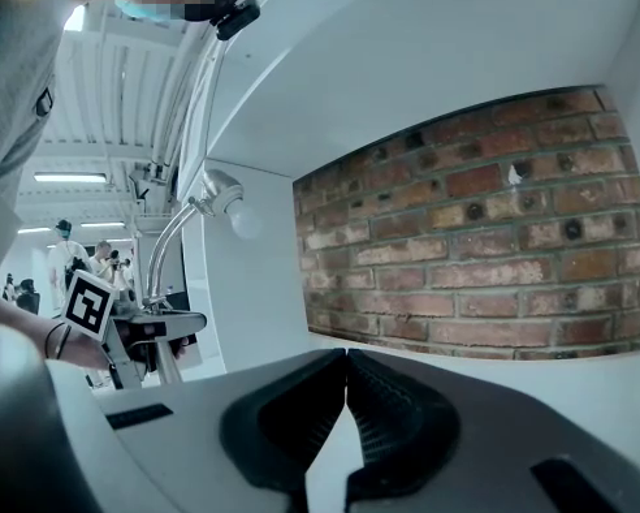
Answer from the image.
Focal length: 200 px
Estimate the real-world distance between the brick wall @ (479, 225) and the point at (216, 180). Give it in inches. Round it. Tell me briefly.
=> The 3D distance between the brick wall @ (479, 225) and the point at (216, 180) comes to 18 in.
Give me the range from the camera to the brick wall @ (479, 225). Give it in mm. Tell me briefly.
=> From the lens, the brick wall @ (479, 225) is about 279 mm away.
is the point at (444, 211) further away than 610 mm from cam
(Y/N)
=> N
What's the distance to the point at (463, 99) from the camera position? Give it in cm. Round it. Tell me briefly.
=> The point at (463, 99) is at a depth of 20 cm.
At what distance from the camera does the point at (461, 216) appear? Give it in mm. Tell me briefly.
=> In this image, the depth of the point at (461, 216) is roughly 301 mm.
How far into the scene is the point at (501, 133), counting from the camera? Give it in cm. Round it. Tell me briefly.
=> In this image, the depth of the point at (501, 133) is roughly 23 cm.
